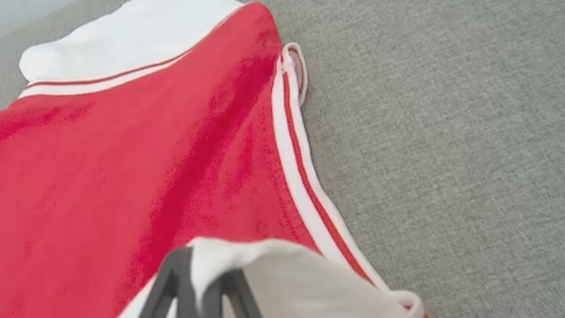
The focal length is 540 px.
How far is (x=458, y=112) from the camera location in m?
0.253

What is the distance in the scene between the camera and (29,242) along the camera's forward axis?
0.255 meters

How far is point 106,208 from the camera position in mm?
255

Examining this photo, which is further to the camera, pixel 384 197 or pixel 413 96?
pixel 413 96

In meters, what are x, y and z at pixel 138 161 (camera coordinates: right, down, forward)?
(-0.072, 0.000, 0.267)

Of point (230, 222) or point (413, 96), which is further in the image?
point (413, 96)

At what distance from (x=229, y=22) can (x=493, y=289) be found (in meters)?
0.191

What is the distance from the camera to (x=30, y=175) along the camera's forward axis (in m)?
0.286

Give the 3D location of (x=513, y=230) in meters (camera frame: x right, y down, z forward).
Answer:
(0.087, 0.028, 0.214)

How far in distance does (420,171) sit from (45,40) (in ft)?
0.917

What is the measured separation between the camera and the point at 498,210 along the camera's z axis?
220 mm

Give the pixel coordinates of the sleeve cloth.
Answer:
[307, 307]

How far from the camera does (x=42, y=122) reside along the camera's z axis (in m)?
0.311

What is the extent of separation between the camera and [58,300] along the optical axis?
0.748 ft

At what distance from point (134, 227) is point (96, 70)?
0.451 ft

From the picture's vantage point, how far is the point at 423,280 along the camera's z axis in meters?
0.209

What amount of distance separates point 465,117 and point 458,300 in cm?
8.6

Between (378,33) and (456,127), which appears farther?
(378,33)
